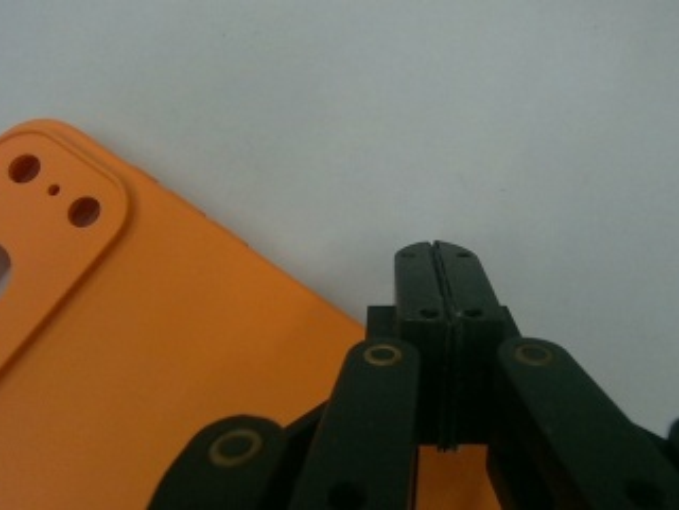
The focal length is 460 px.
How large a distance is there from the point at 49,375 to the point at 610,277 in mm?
136

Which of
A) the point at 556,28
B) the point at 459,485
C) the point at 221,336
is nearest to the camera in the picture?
the point at 459,485

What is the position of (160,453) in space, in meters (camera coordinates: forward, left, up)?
(0.103, 0.038, -0.043)

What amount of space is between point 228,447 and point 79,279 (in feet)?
0.25

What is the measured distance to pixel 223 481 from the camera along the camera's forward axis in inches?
1.96

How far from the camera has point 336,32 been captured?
13.8 cm

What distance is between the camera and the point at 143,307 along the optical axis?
11.1cm

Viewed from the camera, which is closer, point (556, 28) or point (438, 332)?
point (438, 332)

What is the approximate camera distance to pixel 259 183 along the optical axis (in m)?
0.13

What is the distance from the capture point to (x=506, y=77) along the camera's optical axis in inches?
5.08

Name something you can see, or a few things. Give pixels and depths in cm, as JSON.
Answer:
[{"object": "phone case", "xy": [149, 351], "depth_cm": 10.9}]

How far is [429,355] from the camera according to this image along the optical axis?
2.81 inches

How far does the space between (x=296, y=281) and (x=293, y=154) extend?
3.9cm

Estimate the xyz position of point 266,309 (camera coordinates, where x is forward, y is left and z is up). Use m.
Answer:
(0.109, 0.017, -0.013)

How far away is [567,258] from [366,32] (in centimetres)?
8.7

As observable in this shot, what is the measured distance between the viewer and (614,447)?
0.05 metres

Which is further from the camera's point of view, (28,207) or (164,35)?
(164,35)

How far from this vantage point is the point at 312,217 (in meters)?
0.12
